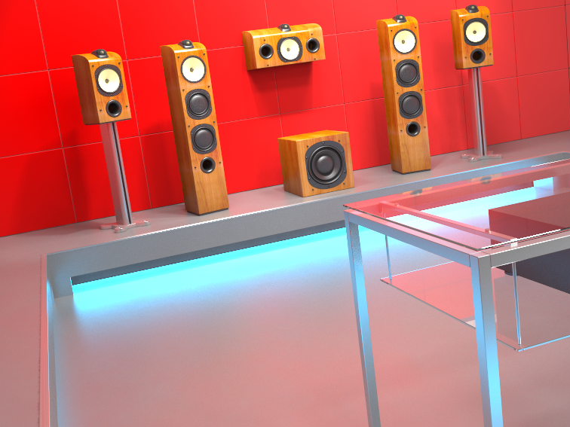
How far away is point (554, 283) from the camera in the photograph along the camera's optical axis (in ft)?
4.87

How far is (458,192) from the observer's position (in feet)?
5.43

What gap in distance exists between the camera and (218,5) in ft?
14.6

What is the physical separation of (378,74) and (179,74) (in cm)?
168

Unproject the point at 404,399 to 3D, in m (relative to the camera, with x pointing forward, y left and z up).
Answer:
(2.10, -0.37, -0.57)

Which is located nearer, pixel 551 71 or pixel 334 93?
pixel 334 93

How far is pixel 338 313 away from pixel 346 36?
2572 mm

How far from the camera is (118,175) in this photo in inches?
153

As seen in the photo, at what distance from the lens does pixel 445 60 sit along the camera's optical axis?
16.7 feet

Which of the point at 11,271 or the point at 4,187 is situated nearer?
the point at 11,271

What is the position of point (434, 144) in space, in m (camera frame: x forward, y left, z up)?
(5.17, -1.14, 0.53)

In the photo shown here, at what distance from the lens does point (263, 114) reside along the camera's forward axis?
4.67 meters

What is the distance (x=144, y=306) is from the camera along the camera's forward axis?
328 cm

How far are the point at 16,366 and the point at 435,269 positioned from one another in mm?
1310

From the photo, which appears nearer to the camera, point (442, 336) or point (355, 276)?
point (355, 276)

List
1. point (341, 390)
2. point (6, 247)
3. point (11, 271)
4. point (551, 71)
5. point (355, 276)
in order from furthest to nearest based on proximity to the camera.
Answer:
point (551, 71), point (6, 247), point (11, 271), point (341, 390), point (355, 276)

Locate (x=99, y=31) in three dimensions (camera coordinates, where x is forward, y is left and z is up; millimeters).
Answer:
(4203, 1192, 1170)

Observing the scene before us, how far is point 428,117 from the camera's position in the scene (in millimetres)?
5120

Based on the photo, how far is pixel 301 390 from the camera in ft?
7.33

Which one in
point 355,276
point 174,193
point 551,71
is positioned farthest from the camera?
point 551,71

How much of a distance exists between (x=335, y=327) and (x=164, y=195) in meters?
2.14

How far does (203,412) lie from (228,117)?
2754mm

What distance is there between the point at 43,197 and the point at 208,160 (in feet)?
3.73
